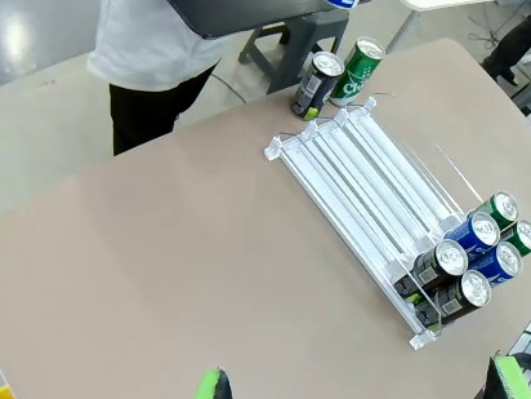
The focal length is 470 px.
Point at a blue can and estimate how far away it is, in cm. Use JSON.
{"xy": [477, 234], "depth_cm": 62.3}
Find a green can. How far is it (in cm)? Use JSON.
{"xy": [503, 208], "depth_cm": 66.2}
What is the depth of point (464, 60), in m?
1.077
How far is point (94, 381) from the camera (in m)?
0.480
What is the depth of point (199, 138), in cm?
66.9
